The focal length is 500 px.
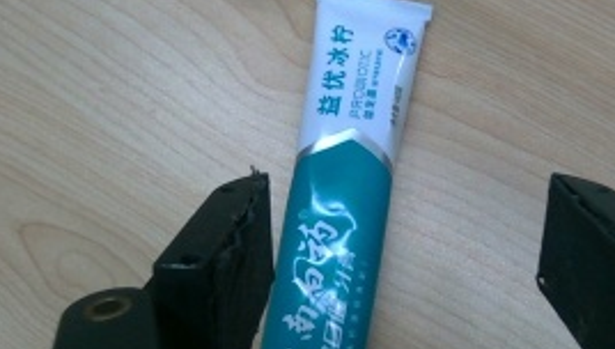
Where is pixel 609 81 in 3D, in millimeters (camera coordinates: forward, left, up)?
(180, -116, 36)

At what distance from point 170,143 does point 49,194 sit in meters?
0.048

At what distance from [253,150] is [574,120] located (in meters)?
0.122

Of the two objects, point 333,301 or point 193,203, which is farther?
point 193,203

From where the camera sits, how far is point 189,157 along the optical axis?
0.195 metres

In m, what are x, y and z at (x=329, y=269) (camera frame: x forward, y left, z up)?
(0.154, -0.007, -0.029)

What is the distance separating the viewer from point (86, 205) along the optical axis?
0.640ft

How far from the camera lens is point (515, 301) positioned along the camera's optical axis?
0.541 ft

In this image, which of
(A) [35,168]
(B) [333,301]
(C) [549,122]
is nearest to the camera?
(B) [333,301]

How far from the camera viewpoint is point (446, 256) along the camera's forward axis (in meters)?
0.173

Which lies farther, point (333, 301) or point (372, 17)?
point (372, 17)

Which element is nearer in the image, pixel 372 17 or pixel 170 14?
pixel 372 17

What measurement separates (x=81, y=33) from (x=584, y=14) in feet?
0.675

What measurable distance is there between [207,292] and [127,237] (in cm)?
12.9

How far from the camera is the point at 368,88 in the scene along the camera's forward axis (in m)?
0.175

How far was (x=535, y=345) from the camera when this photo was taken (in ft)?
0.527

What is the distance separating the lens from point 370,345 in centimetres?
16.8

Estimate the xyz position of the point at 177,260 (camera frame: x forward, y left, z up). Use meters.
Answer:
(0.071, 0.018, -0.012)

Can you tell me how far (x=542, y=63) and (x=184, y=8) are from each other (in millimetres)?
147

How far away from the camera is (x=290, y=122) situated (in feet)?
0.636

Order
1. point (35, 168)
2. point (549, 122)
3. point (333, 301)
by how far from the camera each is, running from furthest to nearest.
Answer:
1. point (35, 168)
2. point (549, 122)
3. point (333, 301)

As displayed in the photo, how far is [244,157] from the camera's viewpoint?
0.192 meters

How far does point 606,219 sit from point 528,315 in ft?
0.334
